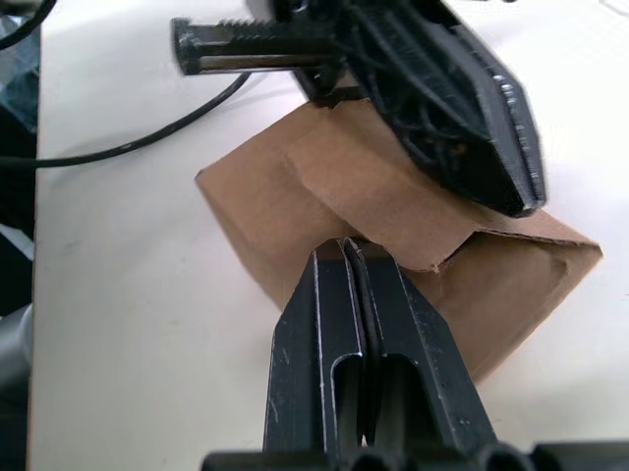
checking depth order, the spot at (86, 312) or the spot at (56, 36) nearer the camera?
The spot at (86, 312).
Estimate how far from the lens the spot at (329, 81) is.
About 5.1 inches.
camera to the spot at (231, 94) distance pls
About 9.7 inches.
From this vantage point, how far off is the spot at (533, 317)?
About 3.6 inches.
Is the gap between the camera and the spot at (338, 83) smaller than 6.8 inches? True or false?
True.
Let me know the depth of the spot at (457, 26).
About 3.9 inches.
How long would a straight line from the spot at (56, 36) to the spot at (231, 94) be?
About 7.5 inches.
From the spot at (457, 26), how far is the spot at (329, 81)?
About 1.8 inches.
